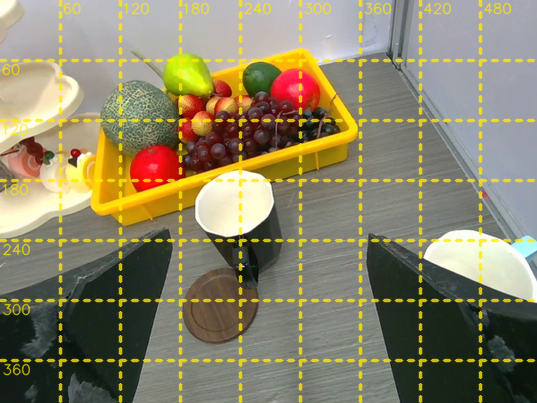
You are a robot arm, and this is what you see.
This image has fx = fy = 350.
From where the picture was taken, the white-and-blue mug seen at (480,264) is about 30 centimetres away.
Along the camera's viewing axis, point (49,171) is 55 centimetres out.
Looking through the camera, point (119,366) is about 10 centimetres away.
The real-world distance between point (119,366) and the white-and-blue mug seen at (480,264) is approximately 30 centimetres.
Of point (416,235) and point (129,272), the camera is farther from point (416,235).
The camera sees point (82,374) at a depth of 8 centimetres.
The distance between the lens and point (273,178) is 51 centimetres.
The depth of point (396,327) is 11 centimetres.
